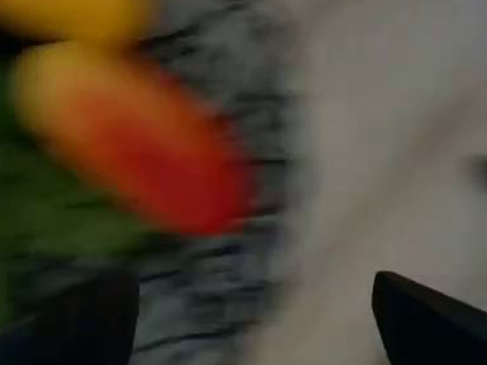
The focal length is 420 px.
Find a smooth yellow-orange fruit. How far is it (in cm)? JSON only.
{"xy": [96, 13], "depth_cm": 19.0}
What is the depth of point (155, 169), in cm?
18.4
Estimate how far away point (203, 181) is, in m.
0.193
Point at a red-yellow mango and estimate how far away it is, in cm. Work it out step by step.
Pixel: (122, 125)
Edges: (25, 52), (242, 215)
Span in the image = sqrt((242 - 25)^2 + (215 - 52)^2) = 271 px
Actual span: about 12.2 cm
Distance from the camera = focal length * actual span / span in the image = 420 * 12.2 / 271 = 18.9 cm
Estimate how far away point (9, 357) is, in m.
0.062
